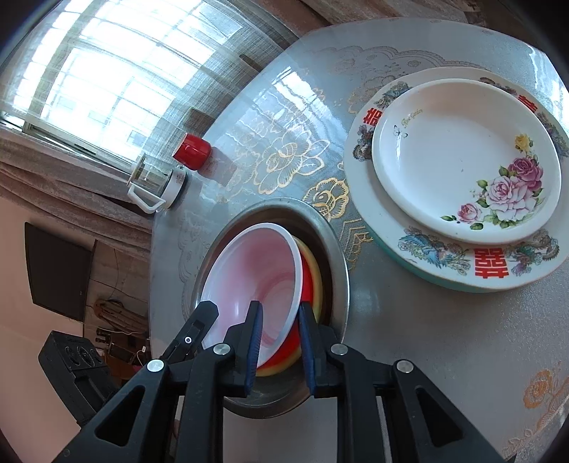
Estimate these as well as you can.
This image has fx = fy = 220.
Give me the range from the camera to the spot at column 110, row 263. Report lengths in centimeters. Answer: 119.3
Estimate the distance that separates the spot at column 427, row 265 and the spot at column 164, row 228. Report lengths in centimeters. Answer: 66.0
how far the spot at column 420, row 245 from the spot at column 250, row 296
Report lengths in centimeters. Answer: 13.6
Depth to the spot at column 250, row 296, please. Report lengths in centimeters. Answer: 18.2
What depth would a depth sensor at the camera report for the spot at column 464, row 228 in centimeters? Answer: 8.5
